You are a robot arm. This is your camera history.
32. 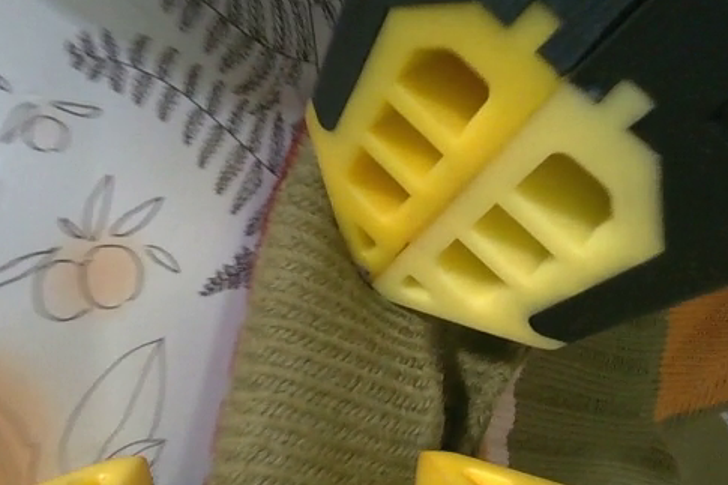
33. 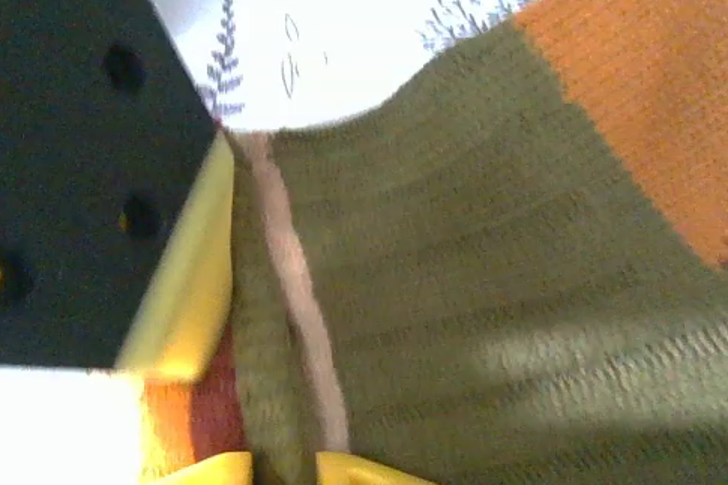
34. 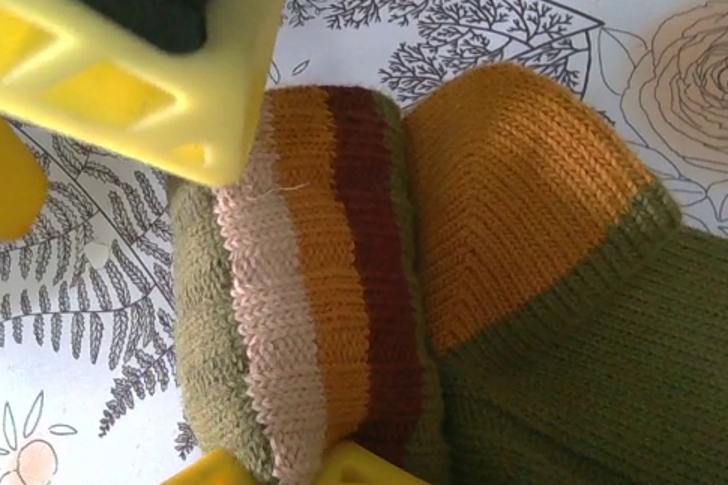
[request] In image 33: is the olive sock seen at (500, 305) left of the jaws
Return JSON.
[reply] {"answer": false}
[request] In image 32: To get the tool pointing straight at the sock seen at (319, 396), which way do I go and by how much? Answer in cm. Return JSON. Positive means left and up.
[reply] {"left_cm": -0.6, "up_cm": 1.0}
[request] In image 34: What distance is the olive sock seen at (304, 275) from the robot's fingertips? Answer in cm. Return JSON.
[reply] {"answer_cm": 3.4}
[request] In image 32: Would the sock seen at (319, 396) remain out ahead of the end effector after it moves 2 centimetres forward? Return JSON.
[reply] {"answer": false}
